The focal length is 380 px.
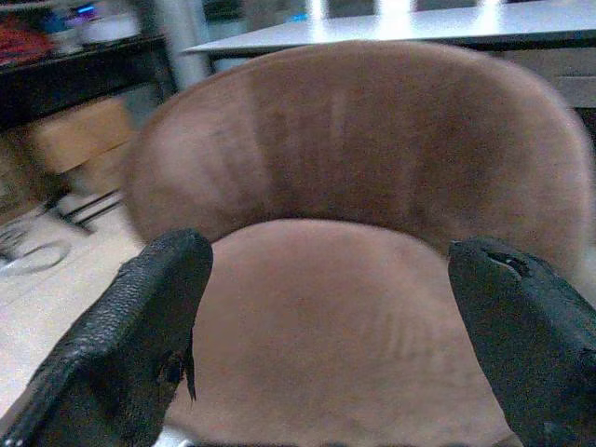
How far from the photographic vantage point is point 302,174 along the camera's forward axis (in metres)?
0.853

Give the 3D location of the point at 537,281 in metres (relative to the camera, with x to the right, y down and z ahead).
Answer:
(0.047, 0.011, 0.074)

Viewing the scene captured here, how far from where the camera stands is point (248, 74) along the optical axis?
857mm

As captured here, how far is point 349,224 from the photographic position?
857mm

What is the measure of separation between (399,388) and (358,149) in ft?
1.561

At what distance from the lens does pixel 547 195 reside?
20.05 inches

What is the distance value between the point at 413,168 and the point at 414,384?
40.2 centimetres

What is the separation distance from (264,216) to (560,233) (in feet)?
1.961

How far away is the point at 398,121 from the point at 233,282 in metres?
0.444

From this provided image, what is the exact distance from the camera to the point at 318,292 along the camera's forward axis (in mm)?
648

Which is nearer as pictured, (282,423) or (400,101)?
(282,423)

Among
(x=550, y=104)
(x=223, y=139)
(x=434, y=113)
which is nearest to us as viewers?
(x=550, y=104)

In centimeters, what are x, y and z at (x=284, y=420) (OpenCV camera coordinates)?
(-2.0, 25.4, 48.8)

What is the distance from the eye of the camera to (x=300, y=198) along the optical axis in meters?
0.879

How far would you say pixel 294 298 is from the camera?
641 millimetres

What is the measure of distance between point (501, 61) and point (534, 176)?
0.918 ft

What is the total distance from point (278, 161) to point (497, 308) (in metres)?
0.796

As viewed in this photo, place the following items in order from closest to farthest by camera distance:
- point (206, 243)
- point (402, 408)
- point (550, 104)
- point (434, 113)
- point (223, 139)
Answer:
point (206, 243)
point (402, 408)
point (550, 104)
point (434, 113)
point (223, 139)

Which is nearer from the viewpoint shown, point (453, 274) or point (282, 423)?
point (453, 274)

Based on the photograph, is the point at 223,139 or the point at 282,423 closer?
the point at 282,423

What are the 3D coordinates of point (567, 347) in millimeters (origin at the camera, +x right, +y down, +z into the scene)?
(44, 20, 62)

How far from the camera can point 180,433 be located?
52.5 cm

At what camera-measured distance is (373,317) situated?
594 mm
